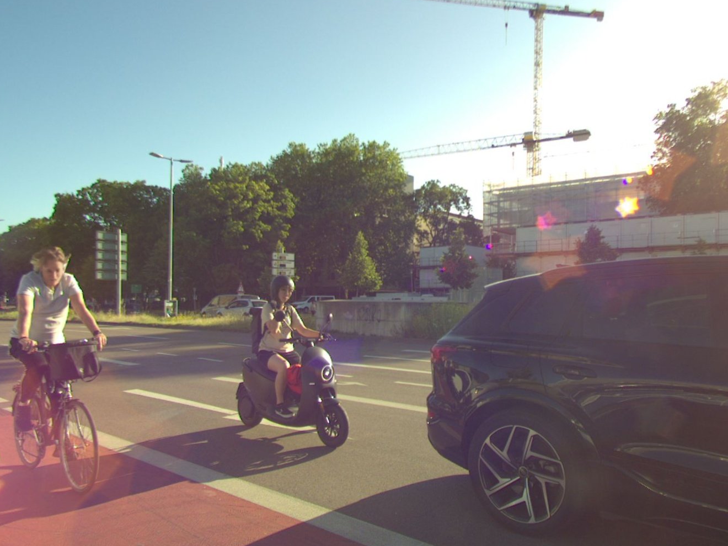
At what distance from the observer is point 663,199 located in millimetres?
58749

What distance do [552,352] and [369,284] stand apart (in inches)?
1471

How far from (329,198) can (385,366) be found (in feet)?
227

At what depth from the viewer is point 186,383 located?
962 centimetres

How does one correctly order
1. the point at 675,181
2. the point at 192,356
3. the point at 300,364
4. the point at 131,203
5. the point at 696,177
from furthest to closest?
the point at 131,203
the point at 675,181
the point at 696,177
the point at 192,356
the point at 300,364

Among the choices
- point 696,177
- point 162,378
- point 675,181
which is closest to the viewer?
point 162,378

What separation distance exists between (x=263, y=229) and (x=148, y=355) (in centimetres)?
4846

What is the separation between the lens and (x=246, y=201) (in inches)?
2609

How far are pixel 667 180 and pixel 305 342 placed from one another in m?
62.8

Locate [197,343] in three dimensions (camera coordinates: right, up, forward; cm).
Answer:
(-531, -220, 1770)

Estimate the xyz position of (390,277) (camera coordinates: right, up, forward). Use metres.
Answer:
(3.75, -0.69, 77.58)

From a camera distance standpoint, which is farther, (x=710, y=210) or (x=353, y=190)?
(x=353, y=190)

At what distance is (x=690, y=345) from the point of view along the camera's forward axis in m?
2.81

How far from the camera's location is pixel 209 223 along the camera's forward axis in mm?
64379

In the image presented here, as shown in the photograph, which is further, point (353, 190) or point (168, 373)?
point (353, 190)

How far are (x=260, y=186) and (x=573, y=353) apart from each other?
6512 centimetres

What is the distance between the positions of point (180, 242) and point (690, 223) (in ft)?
161

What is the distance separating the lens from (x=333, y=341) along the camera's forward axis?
5.72 metres

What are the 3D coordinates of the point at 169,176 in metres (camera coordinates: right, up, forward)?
(-10.30, 4.97, 29.72)

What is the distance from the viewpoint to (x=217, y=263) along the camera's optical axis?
223 ft

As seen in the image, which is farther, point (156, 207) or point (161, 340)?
point (156, 207)

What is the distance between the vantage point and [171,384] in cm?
954

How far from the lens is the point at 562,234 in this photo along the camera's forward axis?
5084 centimetres
